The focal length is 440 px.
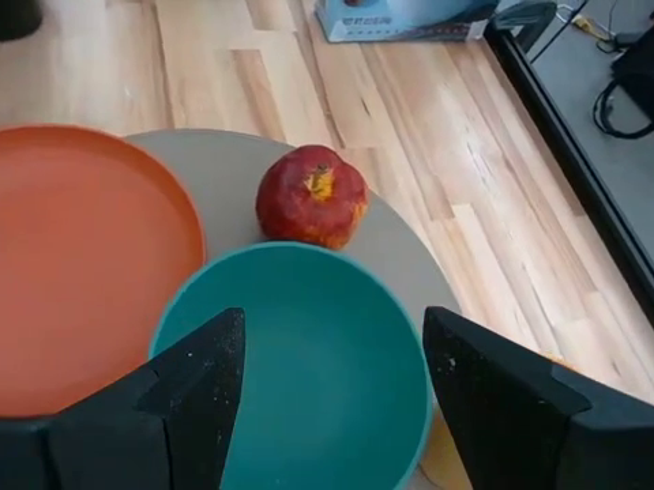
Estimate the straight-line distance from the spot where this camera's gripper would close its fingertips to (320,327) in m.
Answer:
0.170

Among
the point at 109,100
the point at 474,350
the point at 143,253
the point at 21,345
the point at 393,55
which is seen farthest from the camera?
the point at 393,55

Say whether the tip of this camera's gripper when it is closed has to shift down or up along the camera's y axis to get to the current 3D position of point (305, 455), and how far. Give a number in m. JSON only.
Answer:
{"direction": "down", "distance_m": 0.105}

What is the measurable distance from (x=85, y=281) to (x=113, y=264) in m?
0.020

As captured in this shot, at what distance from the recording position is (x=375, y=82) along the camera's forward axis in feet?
1.495

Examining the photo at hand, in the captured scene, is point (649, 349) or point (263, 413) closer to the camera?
point (263, 413)

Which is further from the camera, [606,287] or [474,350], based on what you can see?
[606,287]

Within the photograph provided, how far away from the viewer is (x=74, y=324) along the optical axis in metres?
0.257

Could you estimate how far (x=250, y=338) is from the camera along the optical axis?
27.3cm

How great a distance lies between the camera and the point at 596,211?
451 millimetres

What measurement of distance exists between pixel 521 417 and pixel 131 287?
260 mm

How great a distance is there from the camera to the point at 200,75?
391 mm

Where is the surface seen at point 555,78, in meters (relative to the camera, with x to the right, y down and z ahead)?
(1.055, -0.775, 2.100)

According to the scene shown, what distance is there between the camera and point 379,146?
1.360 ft

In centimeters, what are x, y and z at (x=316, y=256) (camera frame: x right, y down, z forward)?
(-0.6, 0.7, 25.9)

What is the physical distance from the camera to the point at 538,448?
0.066 metres

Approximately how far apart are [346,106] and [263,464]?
0.320 metres

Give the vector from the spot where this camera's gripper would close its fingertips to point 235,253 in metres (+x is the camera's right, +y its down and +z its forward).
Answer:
(-0.055, -0.014, 0.132)

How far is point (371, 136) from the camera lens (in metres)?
0.417

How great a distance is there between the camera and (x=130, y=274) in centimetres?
28.1

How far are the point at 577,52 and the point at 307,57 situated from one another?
2340 millimetres

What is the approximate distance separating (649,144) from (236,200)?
7.468 feet

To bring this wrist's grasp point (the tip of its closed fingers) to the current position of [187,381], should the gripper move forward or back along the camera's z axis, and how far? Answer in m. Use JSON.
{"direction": "back", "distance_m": 0.044}

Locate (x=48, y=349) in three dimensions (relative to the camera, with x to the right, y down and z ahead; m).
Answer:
(-0.164, 0.061, 0.246)

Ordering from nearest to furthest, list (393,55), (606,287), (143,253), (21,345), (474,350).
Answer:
(474,350), (21,345), (143,253), (606,287), (393,55)

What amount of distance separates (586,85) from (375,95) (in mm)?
2133

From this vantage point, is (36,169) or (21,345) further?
(36,169)
